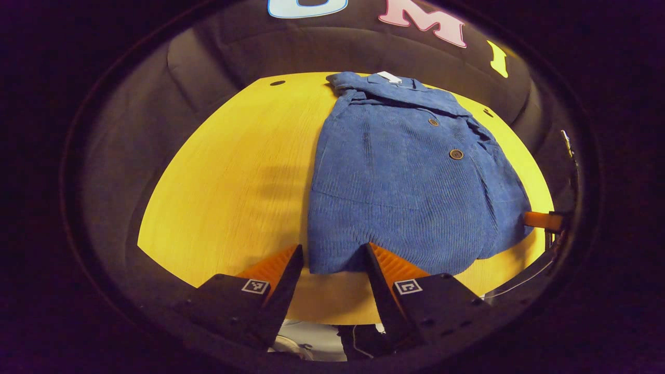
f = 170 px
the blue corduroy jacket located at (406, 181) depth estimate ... 18.2cm
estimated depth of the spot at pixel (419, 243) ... 13.8cm
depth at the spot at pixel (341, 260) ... 13.5cm
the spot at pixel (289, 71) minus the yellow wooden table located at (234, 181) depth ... 23.4cm
